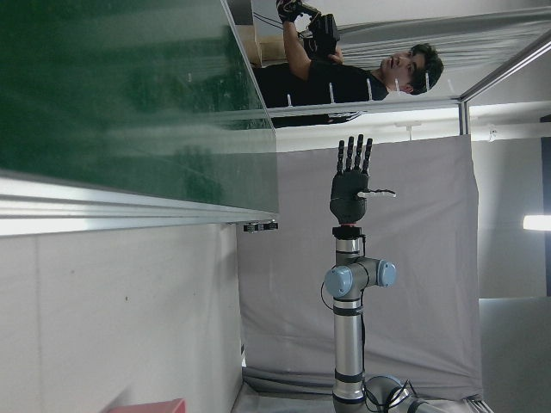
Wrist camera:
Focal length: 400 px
Question: What's the range from the camera to the surface at (430, 37)?
Answer: About 8 ft

Question: From this vantage point, how far off is the surface at (479, 396)?
Answer: About 5 ft

Question: The surface at (256, 345) is how far from the camera?
Answer: About 5 ft

